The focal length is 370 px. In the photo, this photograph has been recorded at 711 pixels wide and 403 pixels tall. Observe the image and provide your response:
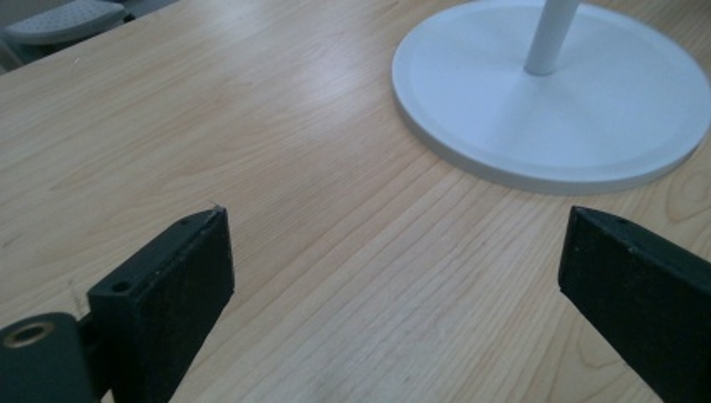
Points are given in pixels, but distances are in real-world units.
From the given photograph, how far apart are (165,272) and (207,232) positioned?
1.6 cm

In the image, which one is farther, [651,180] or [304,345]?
[651,180]

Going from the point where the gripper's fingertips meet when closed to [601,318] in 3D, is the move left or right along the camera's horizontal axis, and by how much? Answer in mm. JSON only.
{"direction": "right", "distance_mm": 45}

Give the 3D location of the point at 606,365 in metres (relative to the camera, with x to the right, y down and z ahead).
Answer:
(0.108, 0.070, 0.155)

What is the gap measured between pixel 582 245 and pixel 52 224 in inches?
10.95

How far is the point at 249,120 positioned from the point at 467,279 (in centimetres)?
18.6

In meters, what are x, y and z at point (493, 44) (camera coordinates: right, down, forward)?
(0.106, -0.121, 0.279)

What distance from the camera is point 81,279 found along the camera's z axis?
199mm

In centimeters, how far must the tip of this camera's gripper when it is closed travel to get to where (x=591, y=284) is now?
5.5

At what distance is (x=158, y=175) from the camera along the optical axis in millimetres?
241

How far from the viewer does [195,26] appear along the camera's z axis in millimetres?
353

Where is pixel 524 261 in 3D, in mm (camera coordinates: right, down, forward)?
(86, 30, 186)

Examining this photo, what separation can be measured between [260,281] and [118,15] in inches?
69.97

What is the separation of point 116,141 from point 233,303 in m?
0.167

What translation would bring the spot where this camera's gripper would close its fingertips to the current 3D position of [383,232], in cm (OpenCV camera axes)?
(0.6, 1.0, 8.9)

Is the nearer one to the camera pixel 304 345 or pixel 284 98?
pixel 304 345

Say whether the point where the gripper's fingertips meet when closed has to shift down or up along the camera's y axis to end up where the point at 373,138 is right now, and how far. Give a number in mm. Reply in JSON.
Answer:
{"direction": "up", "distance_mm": 50}

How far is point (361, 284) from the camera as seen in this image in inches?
7.31

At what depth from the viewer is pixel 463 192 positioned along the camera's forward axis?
8.44 inches

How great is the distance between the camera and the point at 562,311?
170 mm

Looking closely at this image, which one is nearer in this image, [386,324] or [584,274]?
[584,274]

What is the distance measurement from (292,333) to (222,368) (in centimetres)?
3.5

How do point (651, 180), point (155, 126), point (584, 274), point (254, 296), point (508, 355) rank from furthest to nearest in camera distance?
1. point (155, 126)
2. point (651, 180)
3. point (254, 296)
4. point (508, 355)
5. point (584, 274)

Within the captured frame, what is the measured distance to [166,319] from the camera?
6.6cm

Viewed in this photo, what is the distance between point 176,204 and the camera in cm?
22.5

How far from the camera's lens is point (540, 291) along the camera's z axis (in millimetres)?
177

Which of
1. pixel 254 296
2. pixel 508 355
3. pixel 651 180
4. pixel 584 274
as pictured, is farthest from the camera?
pixel 651 180
